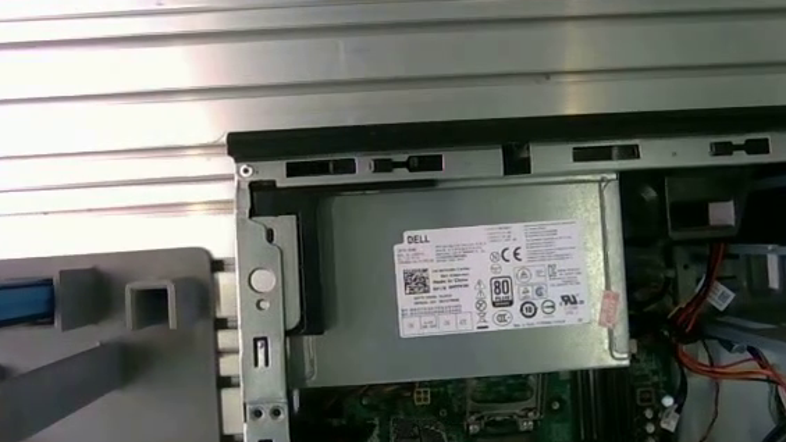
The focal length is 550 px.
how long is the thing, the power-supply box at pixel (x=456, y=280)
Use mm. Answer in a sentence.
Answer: My estimate is 121 mm.
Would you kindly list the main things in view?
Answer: An open computer case with a Dell power supply, a green circuit board and coloured wires, plus a ridged metal surface and grey gripper parts at the left.
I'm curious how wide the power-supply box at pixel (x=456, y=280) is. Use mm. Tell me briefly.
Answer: Something like 77 mm.
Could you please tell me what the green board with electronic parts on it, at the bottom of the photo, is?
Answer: A computer motherboard.
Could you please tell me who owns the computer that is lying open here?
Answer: The photo can't show who owns the computer.
